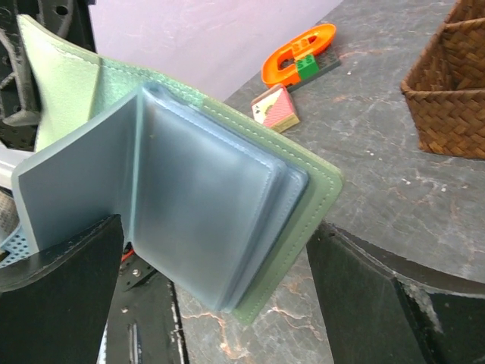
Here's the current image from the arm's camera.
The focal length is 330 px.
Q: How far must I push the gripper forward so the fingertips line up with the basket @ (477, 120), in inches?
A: 4.8 inches.
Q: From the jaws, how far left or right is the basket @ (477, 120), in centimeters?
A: Right by 20.9 centimeters.
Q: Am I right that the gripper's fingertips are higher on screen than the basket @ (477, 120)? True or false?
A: False.
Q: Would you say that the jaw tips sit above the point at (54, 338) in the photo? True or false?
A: True.
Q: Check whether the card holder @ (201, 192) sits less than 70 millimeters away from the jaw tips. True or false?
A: True.
